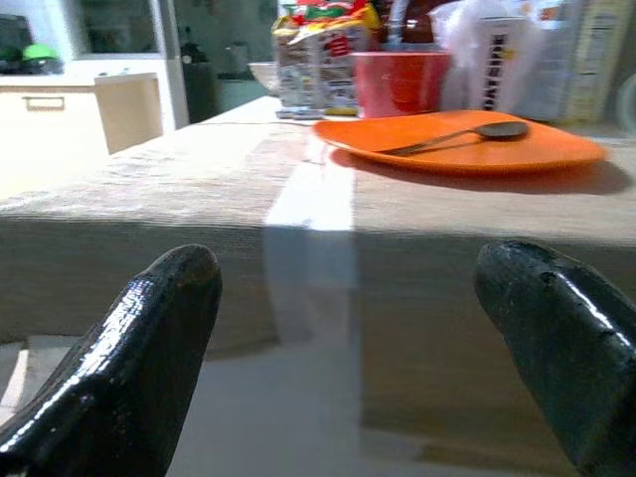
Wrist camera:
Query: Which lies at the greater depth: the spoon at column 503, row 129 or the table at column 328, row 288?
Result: The spoon
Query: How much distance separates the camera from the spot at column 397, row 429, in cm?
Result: 24.3 cm
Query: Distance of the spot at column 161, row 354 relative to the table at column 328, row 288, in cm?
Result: 13.5 cm
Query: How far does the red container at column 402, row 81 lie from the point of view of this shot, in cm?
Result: 46.2 cm
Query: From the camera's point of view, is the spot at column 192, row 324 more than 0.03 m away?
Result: Yes
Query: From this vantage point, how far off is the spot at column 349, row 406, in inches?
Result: 9.4 in
